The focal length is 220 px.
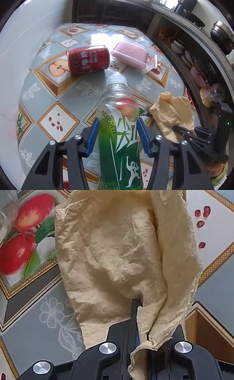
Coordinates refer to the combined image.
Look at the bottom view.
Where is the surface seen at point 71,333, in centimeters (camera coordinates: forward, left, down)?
(13.6, 3.0, 3.2)

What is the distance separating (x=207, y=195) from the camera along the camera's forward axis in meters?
0.133

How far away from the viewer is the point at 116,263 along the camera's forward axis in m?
0.121

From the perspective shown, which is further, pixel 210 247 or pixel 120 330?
pixel 210 247

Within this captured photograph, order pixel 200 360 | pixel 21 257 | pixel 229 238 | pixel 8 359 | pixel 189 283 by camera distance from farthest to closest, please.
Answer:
pixel 21 257 > pixel 8 359 > pixel 229 238 > pixel 189 283 > pixel 200 360

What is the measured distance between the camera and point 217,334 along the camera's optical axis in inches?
4.29

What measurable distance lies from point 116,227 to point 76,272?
0.037 metres

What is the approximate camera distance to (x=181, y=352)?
7.8cm

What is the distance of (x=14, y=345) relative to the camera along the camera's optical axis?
0.147 m

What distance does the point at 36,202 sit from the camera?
0.602ft

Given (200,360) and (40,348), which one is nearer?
(200,360)

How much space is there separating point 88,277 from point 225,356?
0.303ft

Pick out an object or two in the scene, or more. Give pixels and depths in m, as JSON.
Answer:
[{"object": "crumpled beige paper napkin", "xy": [121, 241], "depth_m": 0.120}]

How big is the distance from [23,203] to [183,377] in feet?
0.663

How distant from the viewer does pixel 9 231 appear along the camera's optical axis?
173mm

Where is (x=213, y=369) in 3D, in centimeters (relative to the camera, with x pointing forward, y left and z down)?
(6.7, -3.3, 3.1)

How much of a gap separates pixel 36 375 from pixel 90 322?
6.0 cm

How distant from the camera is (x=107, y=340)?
0.314ft
